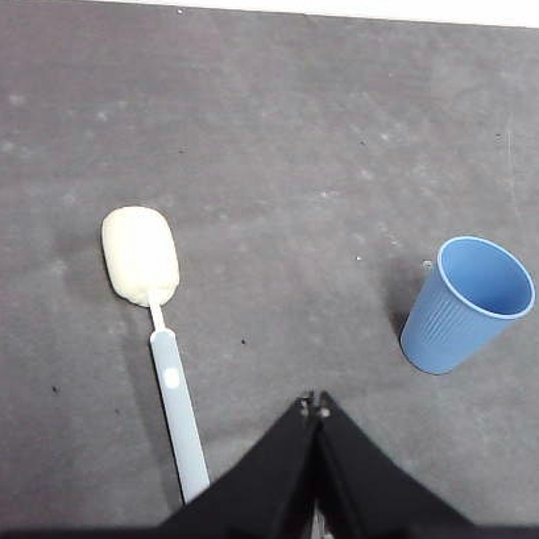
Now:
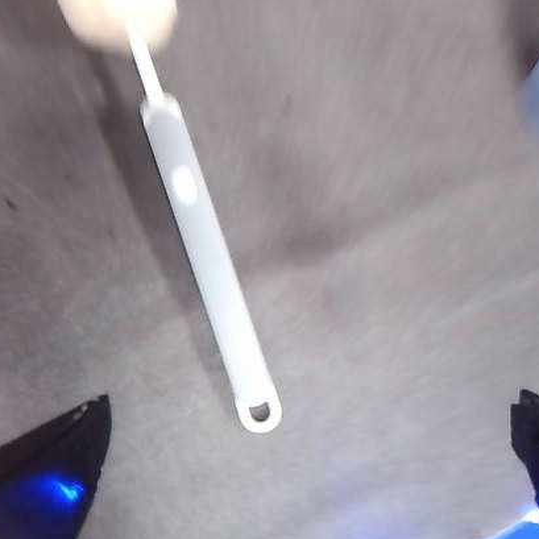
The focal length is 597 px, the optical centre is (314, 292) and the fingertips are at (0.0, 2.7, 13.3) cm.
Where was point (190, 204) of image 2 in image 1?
[174, 389]
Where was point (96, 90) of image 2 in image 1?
[122, 327]
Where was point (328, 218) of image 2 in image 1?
[265, 411]
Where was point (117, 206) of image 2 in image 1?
[124, 395]
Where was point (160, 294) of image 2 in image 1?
[143, 452]
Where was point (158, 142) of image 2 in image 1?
[158, 353]
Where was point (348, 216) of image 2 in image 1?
[278, 411]
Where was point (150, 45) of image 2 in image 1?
[161, 300]
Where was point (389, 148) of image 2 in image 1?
[309, 371]
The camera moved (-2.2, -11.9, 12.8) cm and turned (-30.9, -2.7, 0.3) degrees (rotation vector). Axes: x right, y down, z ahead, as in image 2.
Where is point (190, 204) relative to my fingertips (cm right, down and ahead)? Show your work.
In image 1: (174, 389)
Lens distortion: small
With the camera's turn undone = (174, 389) rotated by (30.9, 2.7, -0.3) degrees = (196, 56)
Shift in y = 56 - 204 = -148 px
Pixels from centre = 56 - 292 = -236 px
Depth = (focal length * move down - pixels from centre * move ahead) / shift = (597 * (-11.9) - (-236) * 12.8) / (-148) = (-7104.3 - (-3020.8)) / (-148) = -4083.5 / (-148) = 27.6 cm
Right of the camera = (x - centre x) * depth / focal length = (190 - 314) * 27.6 / 597 = -5.7 cm
Down from the camera = (y - centre y) * depth / focal length = (204 - 292) * 27.6 / 597 = -4.1 cm
Offset = (right, down, depth) - fingertips = (-5.7, -4.1, 27.6) - (0.0, 2.7, 13.3) = (-5.7, -6.8, 14.3) cm
Is that point where the fingertips would close? no
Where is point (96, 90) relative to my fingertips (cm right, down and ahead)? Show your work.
In image 1: (122, 327)
Lens distortion: small
With the camera's turn undone = (122, 327) rotated by (30.9, 2.7, -0.3) degrees = (131, -16)
Shift in y = -16 - 90 = -106 px
Pixels from centre = -16 - 292 = -308 px
Depth = (focal length * move down - pixels from centre * move ahead) / shift = (597 * (-11.9) - (-308) * 12.8) / (-106) = (-7104.3 - (-3942.4)) / (-106) = -3161.9 / (-106) = 29.8 cm
Right of the camera = (x - centre x) * depth / focal length = (96 - 314) * 29.8 / 597 = -10.9 cm
Down from the camera = (y - centre y) * depth / focal length = (90 - 292) * 29.8 / 597 = -10.1 cm
Offset = (right, down, depth) - fingertips = (-10.9, -10.1, 29.8) - (0.0, 2.7, 13.3) = (-10.9, -12.8, 16.5) cm
Is that point where the fingertips would close? no
